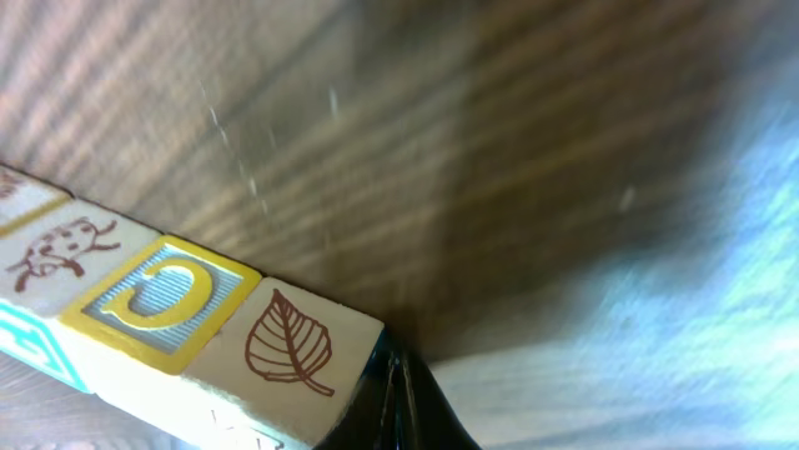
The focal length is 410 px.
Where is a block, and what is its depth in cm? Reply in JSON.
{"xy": [68, 248], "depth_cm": 9.5}
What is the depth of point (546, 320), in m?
0.07
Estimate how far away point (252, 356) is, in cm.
8.1
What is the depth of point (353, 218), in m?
0.08
